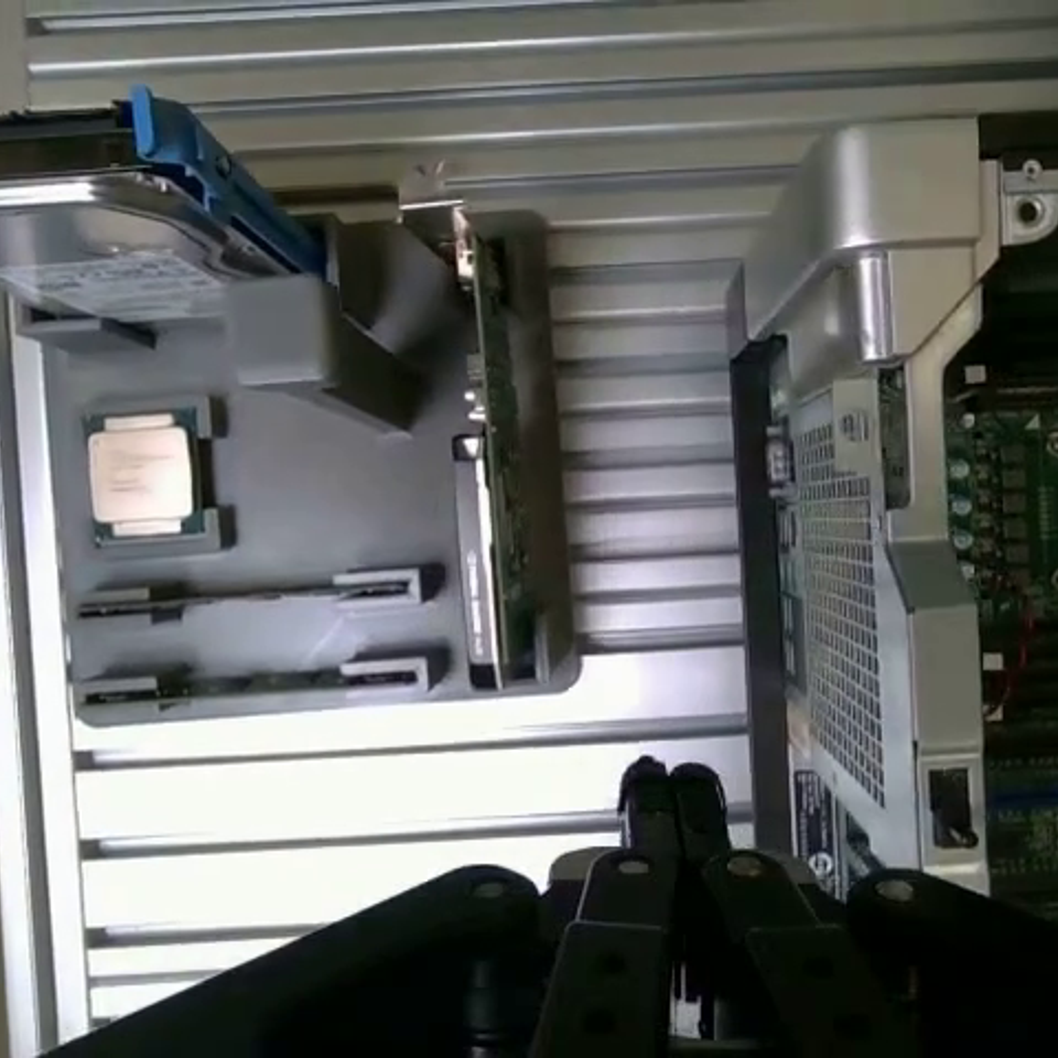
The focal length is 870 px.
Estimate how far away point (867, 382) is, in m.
0.224
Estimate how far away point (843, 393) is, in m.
0.224
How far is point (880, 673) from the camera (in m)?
0.234
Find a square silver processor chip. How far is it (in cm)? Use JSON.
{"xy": [142, 452], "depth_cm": 35.4}
